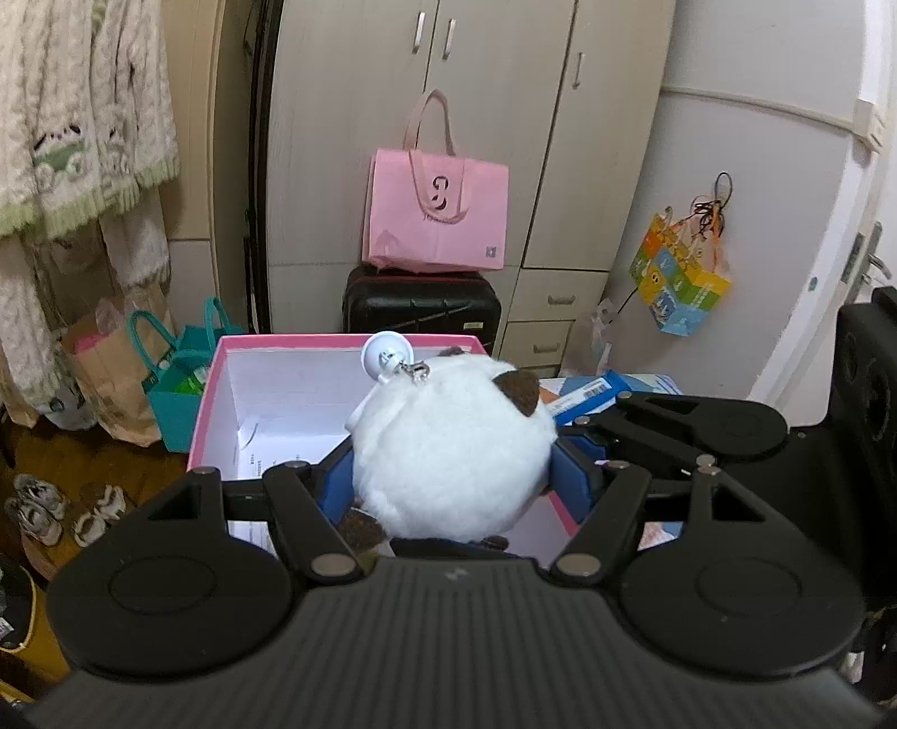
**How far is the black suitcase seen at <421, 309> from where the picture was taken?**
91.8 centimetres

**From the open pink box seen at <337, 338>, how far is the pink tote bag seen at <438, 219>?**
66.3 centimetres

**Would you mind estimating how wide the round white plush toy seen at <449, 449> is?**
6.7 centimetres

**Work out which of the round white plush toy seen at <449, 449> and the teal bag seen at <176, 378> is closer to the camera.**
The round white plush toy

